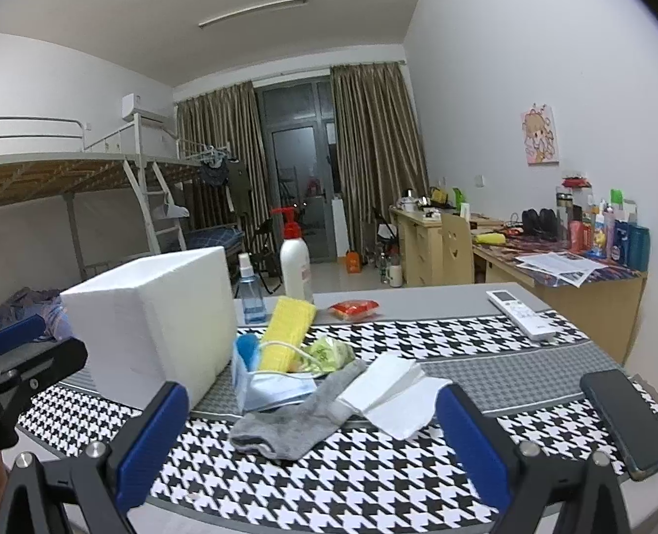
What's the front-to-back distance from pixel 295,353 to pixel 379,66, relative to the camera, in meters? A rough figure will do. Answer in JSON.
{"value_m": 3.10}
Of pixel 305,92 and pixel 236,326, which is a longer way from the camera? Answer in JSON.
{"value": "pixel 305,92"}
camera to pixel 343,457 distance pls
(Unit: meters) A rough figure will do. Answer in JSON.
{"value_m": 0.22}
